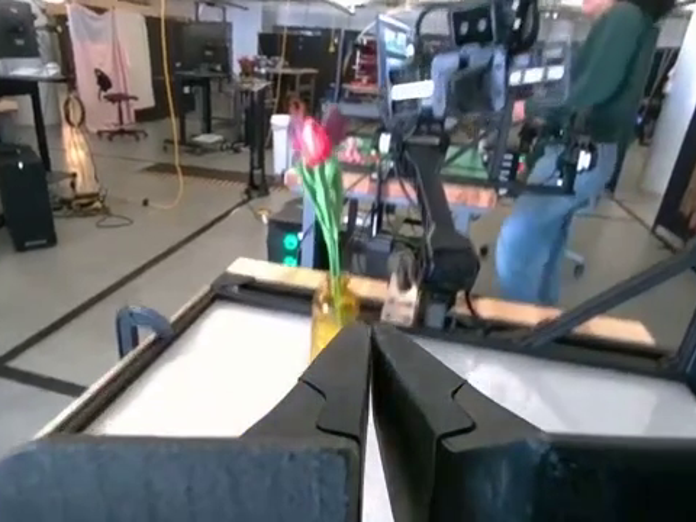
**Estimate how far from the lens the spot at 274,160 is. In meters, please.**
4.697 m

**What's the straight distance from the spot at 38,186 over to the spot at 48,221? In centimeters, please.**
23.5 cm

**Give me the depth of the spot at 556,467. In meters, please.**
0.036 m

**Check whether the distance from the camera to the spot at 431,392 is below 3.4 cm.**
no

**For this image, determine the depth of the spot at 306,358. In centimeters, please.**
65.7 cm

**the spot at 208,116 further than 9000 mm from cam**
no

